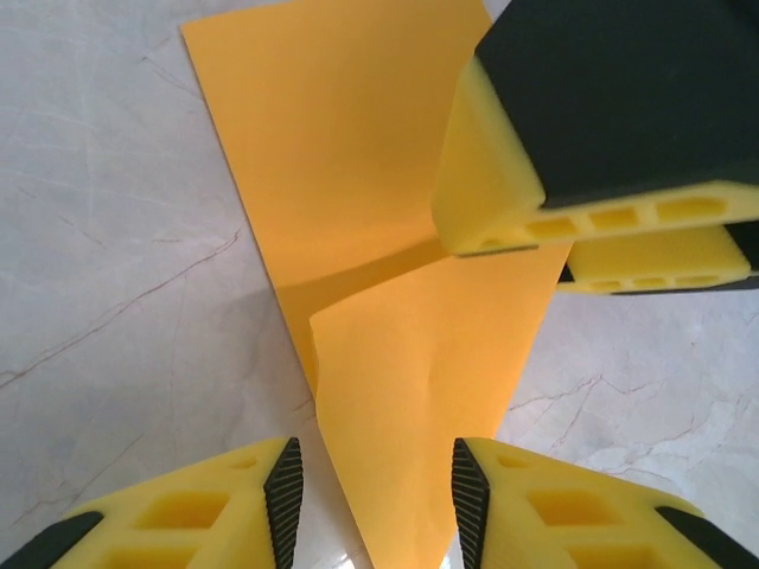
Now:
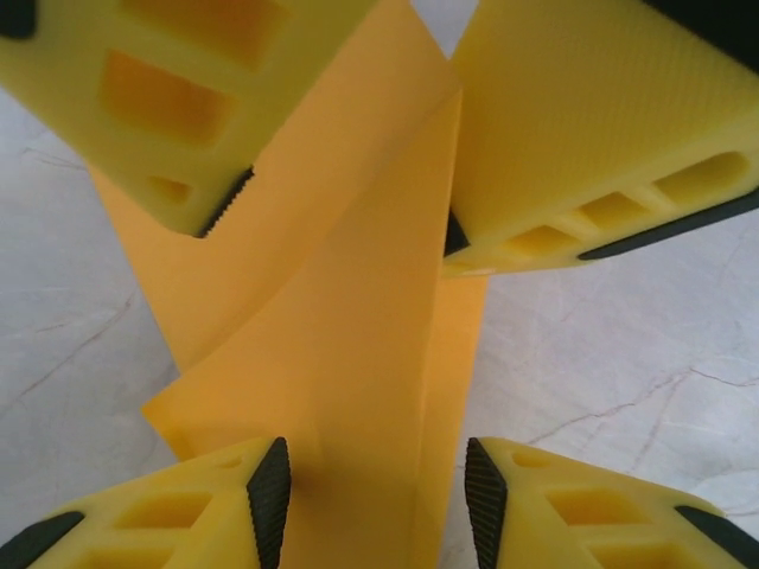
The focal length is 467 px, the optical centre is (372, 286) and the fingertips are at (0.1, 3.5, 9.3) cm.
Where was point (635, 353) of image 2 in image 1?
[575, 360]
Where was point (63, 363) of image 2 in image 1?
[177, 276]
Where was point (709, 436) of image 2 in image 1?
[604, 423]
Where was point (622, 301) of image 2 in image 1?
[571, 323]
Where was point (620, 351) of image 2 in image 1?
[567, 356]
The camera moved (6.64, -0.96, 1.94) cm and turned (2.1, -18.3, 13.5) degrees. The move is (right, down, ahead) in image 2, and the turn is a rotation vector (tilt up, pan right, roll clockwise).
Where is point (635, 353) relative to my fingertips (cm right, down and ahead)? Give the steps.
In image 1: (575, 360)
Lens distortion: small
Without the rotation = (575, 360) rotated by (-2.1, 18.3, -13.5) degrees = (809, 315)
Disparity in x = 809 - 635 = 174 px
Pixels from centre = 809 - 372 = 437 px
Depth = (focal length × move right - pixels from centre × move ahead) / disparity = (467 × 6.64 - 437 × 1.94) / 174 = (3100.88 - 847.78) / 174 = 2253.1 / 174 = 12.9 cm
Right of the camera = (x - centre x) × depth / focal length = (635 - 372) × 12.9 / 467 = 7.3 cm
Down from the camera = (y - centre y) × depth / focal length = (353 - 286) × 12.9 / 467 = 1.9 cm
From the fingertips = (right, down, depth) - fingertips = (7.3, 1.9, 12.9) - (0.1, 3.5, 9.3) = (7.2, -1.6, 3.6) cm
Is that point where the fingertips would close? no
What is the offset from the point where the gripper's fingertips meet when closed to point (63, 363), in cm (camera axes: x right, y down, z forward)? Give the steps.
In image 1: (177, 276)
Lens distortion: small
Without the rotation = (177, 276) rotated by (-2.1, 18.3, -13.5) degrees = (340, 319)
Disparity in x = 340 - 63 = 277 px
Pixels from centre = 340 - 372 = -32 px
Depth = (focal length × move right - pixels from centre × move ahead) / disparity = (467 × 6.64 - (-32) × 1.94) / 277 = (3100.88 - (-62.08)) / 277 = 3162.96 / 277 = 11.4 cm
Right of the camera ≈ -7.7 cm
Down from the camera ≈ 1.9 cm
From the fingertips = (right, down, depth) - fingertips = (-7.7, 1.9, 11.4) - (0.1, 3.5, 9.3) = (-7.8, -1.6, 2.1) cm
Is that point where the fingertips would close? no
